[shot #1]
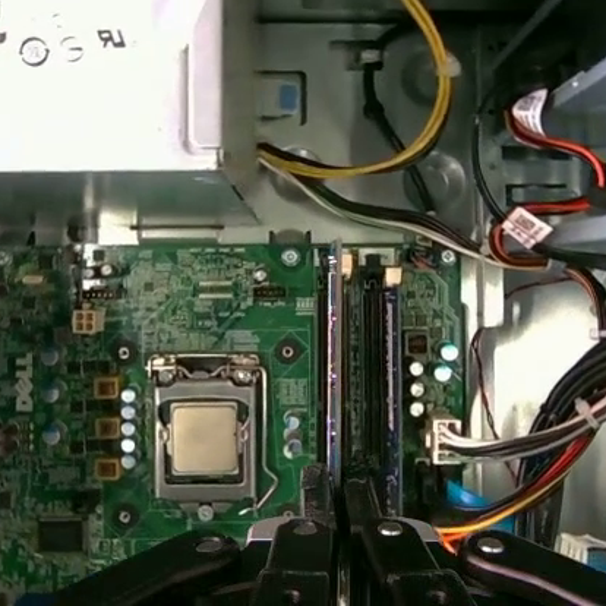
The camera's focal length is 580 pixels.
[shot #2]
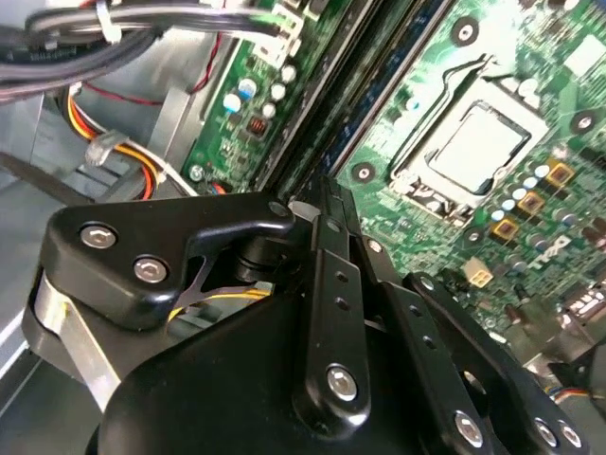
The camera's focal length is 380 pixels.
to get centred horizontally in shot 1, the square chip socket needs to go right.
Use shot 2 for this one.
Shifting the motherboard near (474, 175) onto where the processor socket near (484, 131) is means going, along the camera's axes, 0 cm to the right, 2 cm up and 1 cm back.
